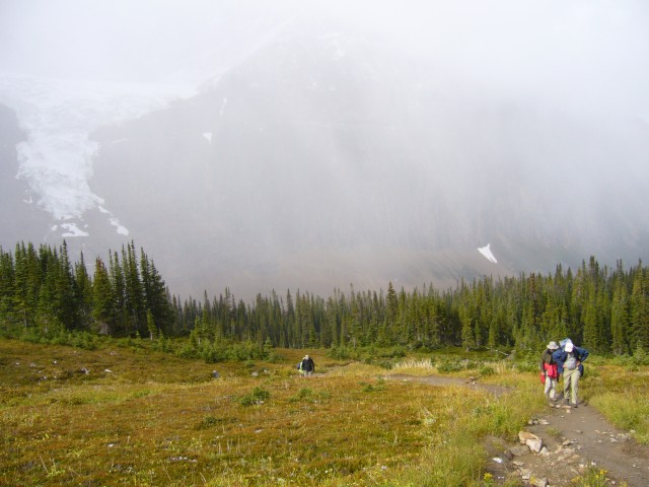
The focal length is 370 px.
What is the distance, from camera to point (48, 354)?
40.0 m

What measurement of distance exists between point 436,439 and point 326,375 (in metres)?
24.2

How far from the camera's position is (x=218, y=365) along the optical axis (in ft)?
150

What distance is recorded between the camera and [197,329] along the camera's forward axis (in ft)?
234

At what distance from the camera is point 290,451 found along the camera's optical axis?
37.8 feet

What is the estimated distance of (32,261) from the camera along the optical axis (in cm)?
7788

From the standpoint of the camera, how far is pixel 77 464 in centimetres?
1053

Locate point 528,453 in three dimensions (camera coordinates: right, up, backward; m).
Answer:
(6.37, -6.53, -11.61)

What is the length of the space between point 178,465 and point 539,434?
1200 cm

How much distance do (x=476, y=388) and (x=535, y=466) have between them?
42.4 feet

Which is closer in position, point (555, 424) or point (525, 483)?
point (525, 483)

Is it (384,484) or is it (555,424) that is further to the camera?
(555,424)

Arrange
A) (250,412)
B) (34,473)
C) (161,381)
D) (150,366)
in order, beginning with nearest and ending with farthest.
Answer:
(34,473), (250,412), (161,381), (150,366)

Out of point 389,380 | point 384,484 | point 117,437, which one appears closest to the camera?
point 384,484

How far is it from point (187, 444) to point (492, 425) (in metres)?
10.7

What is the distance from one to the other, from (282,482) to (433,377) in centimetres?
2515

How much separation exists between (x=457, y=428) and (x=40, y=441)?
14418 millimetres

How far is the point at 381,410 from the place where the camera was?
16.9 meters

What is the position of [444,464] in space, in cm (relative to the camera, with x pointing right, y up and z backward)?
(308, -564, -952)

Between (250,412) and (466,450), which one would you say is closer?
(466,450)

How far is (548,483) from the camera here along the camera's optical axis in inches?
362

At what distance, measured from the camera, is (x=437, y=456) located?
10148 mm

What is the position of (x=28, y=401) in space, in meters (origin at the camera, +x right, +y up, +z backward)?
(-18.56, -9.90, -23.36)
